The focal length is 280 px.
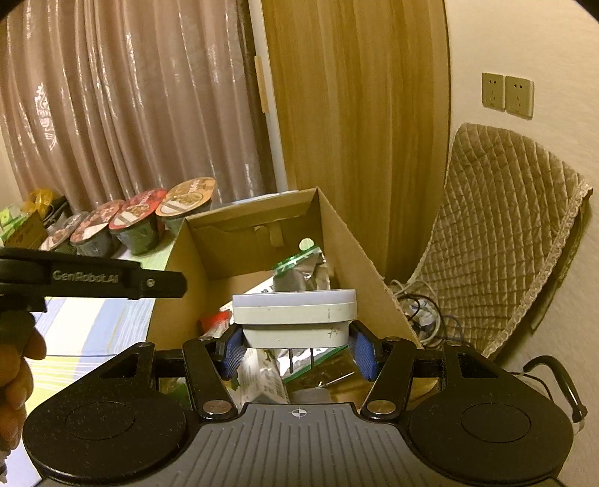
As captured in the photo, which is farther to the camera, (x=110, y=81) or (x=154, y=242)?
(x=110, y=81)

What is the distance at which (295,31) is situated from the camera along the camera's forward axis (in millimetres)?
493

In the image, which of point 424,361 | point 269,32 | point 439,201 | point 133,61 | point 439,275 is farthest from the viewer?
point 133,61

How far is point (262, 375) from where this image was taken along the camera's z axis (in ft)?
0.797

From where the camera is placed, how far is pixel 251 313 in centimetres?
12.0

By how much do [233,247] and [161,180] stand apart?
4.155 feet

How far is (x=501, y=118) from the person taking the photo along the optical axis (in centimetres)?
46.7

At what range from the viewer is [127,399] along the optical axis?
0.174 feet

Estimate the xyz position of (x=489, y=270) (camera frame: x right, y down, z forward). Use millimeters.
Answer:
(444, 24, 542)

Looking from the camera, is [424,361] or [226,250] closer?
[424,361]

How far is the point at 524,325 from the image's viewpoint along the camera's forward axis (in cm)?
49.9

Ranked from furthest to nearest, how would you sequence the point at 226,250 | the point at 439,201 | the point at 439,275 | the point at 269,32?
the point at 439,201 → the point at 439,275 → the point at 269,32 → the point at 226,250

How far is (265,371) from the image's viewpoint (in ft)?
0.823

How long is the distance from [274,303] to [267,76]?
2.759ft

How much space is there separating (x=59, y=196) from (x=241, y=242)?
169.6 cm

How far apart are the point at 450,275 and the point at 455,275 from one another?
0.028m

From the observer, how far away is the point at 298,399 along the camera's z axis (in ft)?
0.801

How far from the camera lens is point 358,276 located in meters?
0.300

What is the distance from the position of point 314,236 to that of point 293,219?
5.1 cm

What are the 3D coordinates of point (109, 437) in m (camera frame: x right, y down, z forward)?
(-0.038, 0.036, 0.039)

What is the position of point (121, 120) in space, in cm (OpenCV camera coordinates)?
(-95.6, -75.5, 116.6)

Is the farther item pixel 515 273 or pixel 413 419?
pixel 515 273

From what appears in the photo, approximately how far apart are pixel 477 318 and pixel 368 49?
2.370ft
